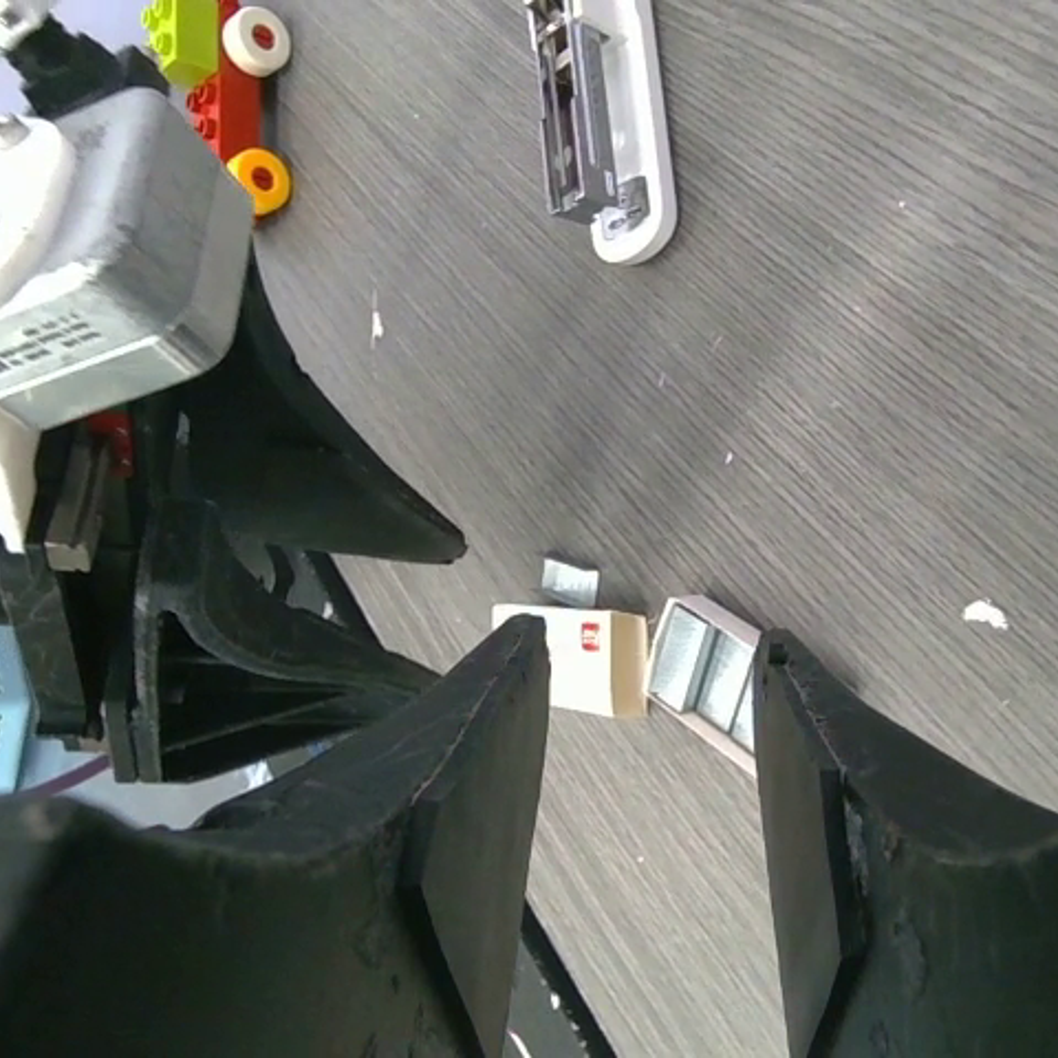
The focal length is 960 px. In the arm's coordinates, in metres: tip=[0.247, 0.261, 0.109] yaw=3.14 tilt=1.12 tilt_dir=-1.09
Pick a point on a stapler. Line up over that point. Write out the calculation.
Stapler: pixel (605, 122)
Where the gripper would land: (941, 617)
Offset right in the picture ≈ -0.088 m
Offset up in the picture ≈ 0.136 m
Picture right, in the arm's axes = (cos(yaw), sin(yaw)) = (cos(3.14), sin(3.14)) = (-1.000, 0.002)
Picture up, in the arm's axes = (-sin(yaw), cos(yaw)) = (-0.002, -1.000)
Move = offset right * picture right + offset up * picture up = -0.088 * (-1.000, 0.002) + 0.136 * (-0.002, -1.000) = (0.088, -0.136) m
New position = tip + move = (0.247, 0.261) + (0.088, -0.136) = (0.335, 0.125) m
Distance to move = sqrt(0.088^2 + (-0.136)^2) = 0.162 m
Lined up to begin with (within 0.02 m)? 0.162 >= 0.02, so no
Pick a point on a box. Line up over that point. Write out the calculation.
Box: pixel (576, 657)
Where the gripper would land: (941, 617)
Offset right in the picture ≈ -0.111 m
Offset up in the picture ≈ -0.016 m
Picture right, in the arm's axes = (cos(yaw), sin(yaw)) = (cos(3.14), sin(3.14)) = (-1.000, 0.002)
Picture up, in the arm's axes = (-sin(yaw), cos(yaw)) = (-0.002, -1.000)
Move = offset right * picture right + offset up * picture up = -0.111 * (-1.000, 0.002) + (-0.016) * (-0.002, -1.000) = (0.111, 0.016) m
New position = tip + move = (0.247, 0.261) + (0.111, 0.016) = (0.358, 0.277) m
Distance to move = sqrt(0.111^2 + 0.016^2) = 0.112 m
Lined up to begin with (within 0.02 m)? 0.112 >= 0.02, so no
